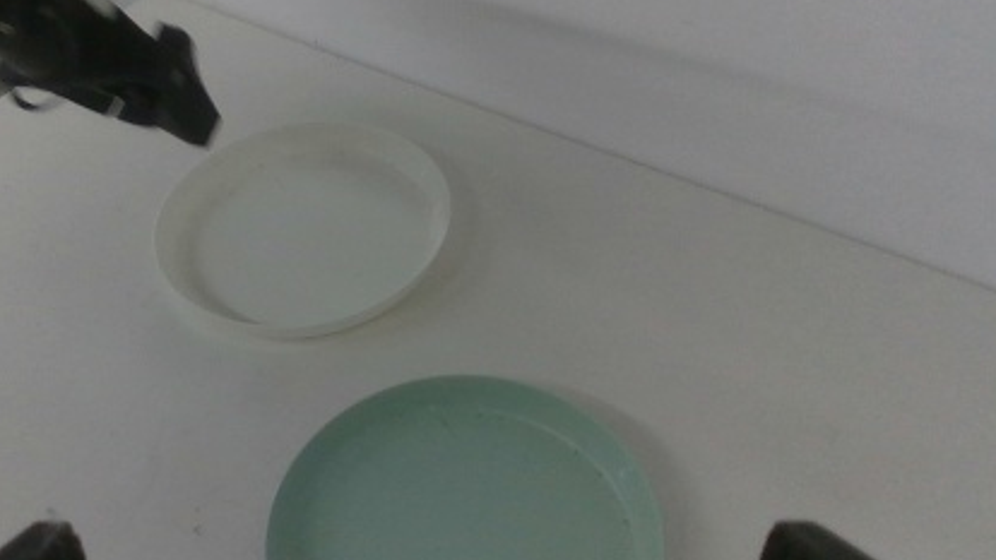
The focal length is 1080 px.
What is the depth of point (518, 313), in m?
0.63
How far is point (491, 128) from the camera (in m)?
0.75
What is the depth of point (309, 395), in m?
0.60
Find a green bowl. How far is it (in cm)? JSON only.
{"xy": [465, 546], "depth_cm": 52.5}
